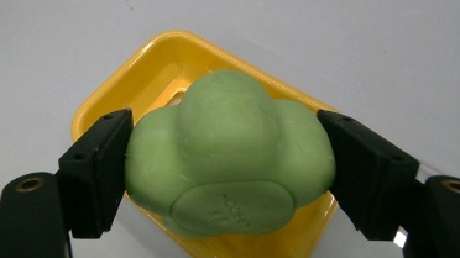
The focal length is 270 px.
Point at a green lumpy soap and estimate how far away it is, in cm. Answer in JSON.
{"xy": [229, 159], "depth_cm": 6.4}
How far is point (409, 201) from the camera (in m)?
0.067
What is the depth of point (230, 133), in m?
0.063
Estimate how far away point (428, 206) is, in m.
0.060
